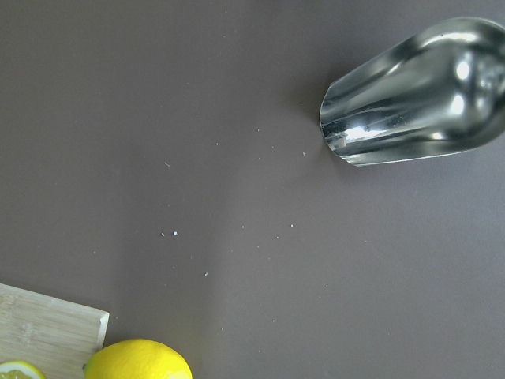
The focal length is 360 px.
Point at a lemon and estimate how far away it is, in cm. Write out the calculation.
Position in the image: (130, 358)
Edge pixels: (90, 358), (183, 358)
Size in the image = 183 - 90 = 93 px
Physical size ~ 7.5 cm
Depth = focal length * physical size / size in the image = 360 * 7.5 / 93 = 29.0 cm
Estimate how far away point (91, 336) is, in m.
0.326
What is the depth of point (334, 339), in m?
0.328
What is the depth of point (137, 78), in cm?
31.6
